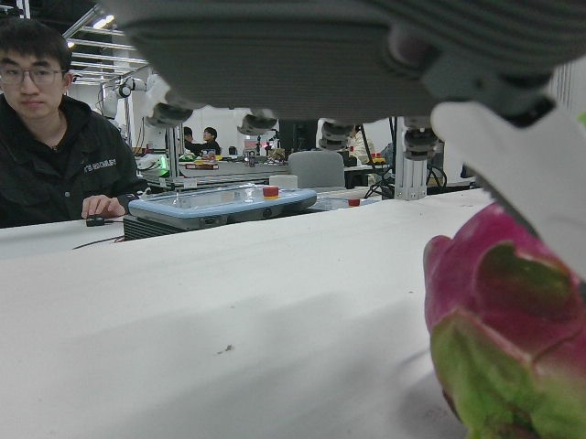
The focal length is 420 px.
Which is farther away in this picture, pixel x=37, y=278 or pixel x=257, y=408?
pixel x=37, y=278
So how far away from us is pixel x=200, y=16 in this picture in millimeters? A rough figure will do.
77
Tell me the distance from the viewpoint to pixel x=568, y=20. Measure in millimeters. A rough figure will do.
66
What's the camera-distance offset of pixel x=352, y=291 beyond pixel x=256, y=402 in millimeters? A rough figure will do.
142
Let me know the depth of pixel x=558, y=397. Measure in millimeters. A rough figure will do.
112
